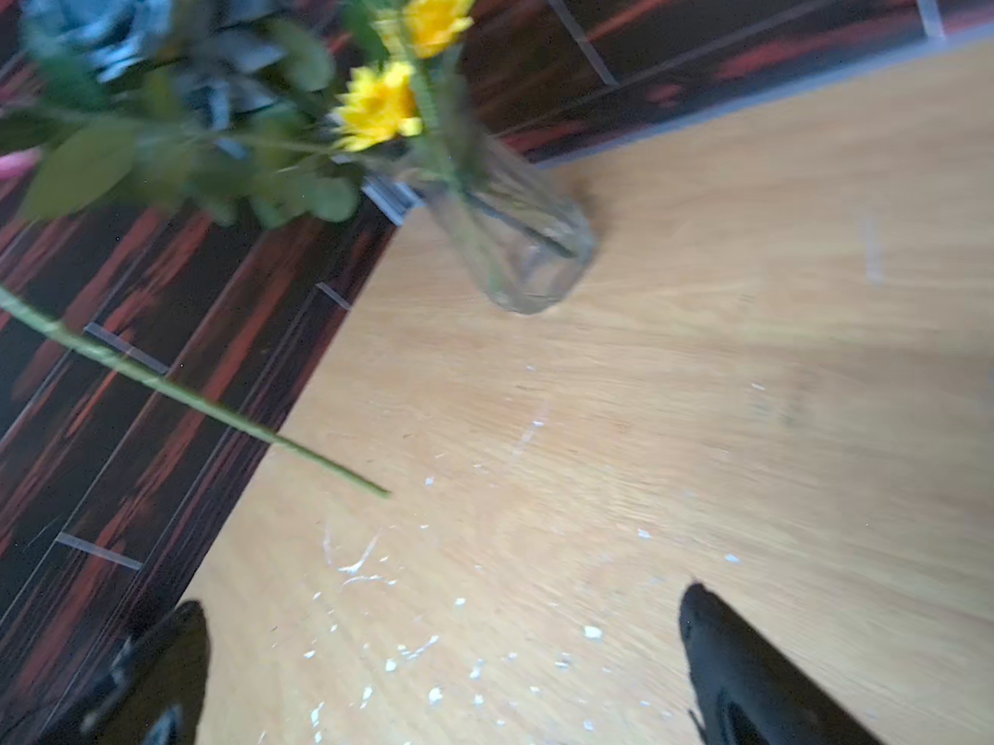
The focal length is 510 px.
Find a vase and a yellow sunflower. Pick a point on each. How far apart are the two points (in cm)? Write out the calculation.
Vase: pixel (519, 231), depth ≈ 41.8 cm
Yellow sunflower: pixel (376, 113), depth ≈ 36.2 cm
Gap across the image ≈ 12.9 cm
Depth gap = 41.8 - 36.2 = 5.6 cm
Total distance = √(gap across the image² + depth gap²) = √(12.9² + 5.6²) = 14.1 cm
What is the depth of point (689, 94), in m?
0.465
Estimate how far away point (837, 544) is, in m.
0.228
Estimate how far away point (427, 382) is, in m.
0.525
